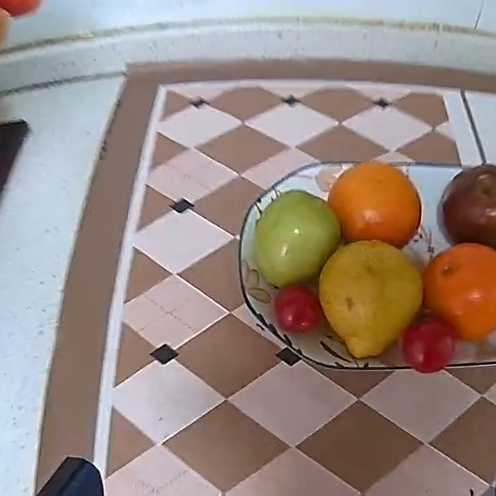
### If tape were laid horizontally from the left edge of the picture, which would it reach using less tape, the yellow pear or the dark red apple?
the yellow pear

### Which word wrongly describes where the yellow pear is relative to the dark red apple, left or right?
right

